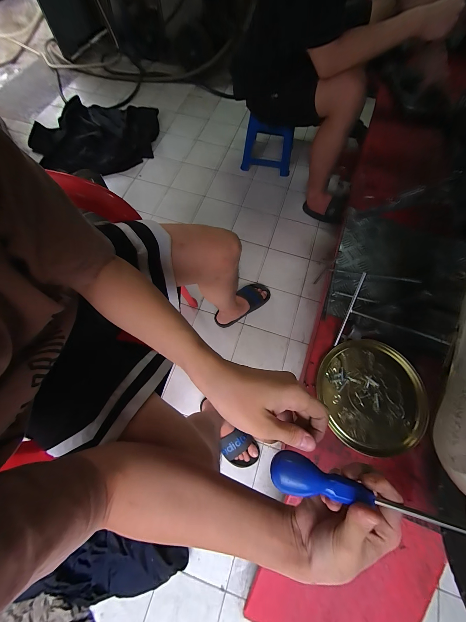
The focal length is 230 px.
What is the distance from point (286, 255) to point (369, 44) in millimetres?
678

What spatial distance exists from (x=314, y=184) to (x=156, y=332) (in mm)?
1061

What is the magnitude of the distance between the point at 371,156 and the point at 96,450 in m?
1.229

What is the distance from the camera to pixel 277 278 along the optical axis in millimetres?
1069

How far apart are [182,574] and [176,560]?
0.199 feet

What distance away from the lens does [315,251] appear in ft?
3.622

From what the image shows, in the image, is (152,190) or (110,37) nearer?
(152,190)

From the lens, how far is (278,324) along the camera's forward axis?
95.0 centimetres

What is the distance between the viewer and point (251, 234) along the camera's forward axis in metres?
1.172

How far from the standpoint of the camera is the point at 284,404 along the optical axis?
22.3 centimetres

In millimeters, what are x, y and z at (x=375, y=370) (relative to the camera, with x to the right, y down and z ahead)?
(363, 151, 593)

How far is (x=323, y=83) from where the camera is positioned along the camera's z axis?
75.9 centimetres

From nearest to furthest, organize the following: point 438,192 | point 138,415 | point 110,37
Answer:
point 138,415 → point 438,192 → point 110,37

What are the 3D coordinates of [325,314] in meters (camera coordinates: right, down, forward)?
(0.258, 0.011, 0.647)

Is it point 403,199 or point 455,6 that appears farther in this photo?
point 455,6

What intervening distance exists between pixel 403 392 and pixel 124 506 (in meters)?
0.623

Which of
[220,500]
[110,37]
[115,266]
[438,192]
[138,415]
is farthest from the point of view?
[110,37]

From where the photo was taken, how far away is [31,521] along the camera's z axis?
0.197 meters

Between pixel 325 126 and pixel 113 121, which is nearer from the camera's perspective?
pixel 325 126

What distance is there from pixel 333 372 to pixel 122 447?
18.99 inches

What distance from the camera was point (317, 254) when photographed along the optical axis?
3.594 ft

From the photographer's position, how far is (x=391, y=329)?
61.6 centimetres

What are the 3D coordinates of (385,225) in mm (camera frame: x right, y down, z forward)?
(491, -275, 748)
